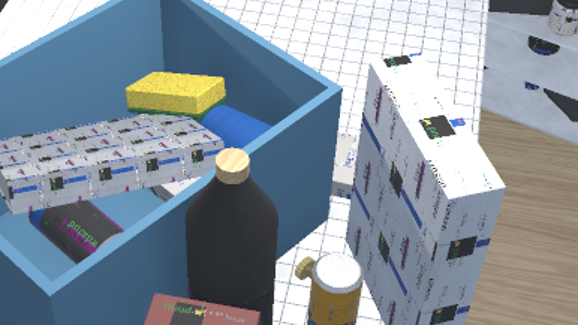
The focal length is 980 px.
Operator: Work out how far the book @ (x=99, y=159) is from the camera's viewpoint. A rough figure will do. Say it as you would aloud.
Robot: One hundred two centimetres
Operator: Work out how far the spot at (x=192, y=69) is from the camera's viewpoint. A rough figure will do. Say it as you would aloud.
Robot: One hundred twenty-six centimetres
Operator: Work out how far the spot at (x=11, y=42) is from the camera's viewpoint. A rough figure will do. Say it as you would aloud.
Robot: One hundred forty-five centimetres
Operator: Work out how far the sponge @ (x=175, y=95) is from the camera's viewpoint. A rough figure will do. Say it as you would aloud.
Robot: One hundred fifteen centimetres
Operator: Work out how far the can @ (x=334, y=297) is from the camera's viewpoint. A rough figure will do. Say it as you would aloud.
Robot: One hundred centimetres
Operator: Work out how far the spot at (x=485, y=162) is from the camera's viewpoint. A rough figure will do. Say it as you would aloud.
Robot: Ninety-two centimetres
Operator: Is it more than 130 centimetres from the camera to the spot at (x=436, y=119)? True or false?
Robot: False
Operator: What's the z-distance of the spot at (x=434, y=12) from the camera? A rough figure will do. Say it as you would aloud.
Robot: One hundred fifty-five centimetres
